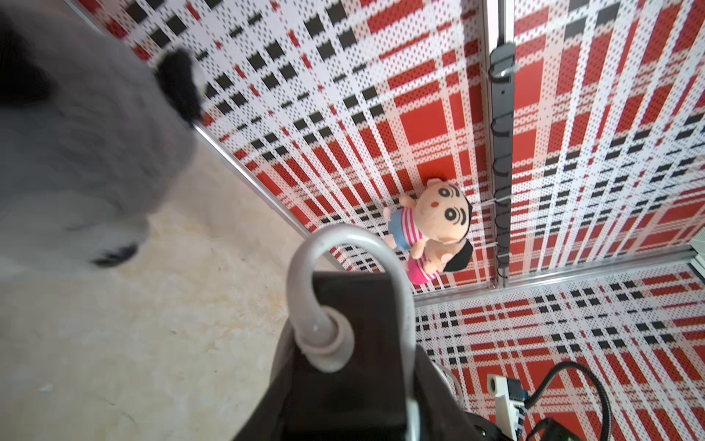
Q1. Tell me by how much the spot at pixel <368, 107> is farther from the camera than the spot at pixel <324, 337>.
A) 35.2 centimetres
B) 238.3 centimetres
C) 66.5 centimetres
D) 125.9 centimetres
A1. A

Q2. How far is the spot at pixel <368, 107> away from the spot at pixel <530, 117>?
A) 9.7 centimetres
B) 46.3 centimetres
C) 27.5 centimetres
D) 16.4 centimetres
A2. C

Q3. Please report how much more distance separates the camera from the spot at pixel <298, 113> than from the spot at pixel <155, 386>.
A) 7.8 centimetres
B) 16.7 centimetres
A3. B

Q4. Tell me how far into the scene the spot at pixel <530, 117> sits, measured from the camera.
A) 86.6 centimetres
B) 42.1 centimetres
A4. B

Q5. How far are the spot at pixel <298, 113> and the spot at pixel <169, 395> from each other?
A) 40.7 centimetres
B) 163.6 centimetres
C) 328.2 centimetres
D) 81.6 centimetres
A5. A

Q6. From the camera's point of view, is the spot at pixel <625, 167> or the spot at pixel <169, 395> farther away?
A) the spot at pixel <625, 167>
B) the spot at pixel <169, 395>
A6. A

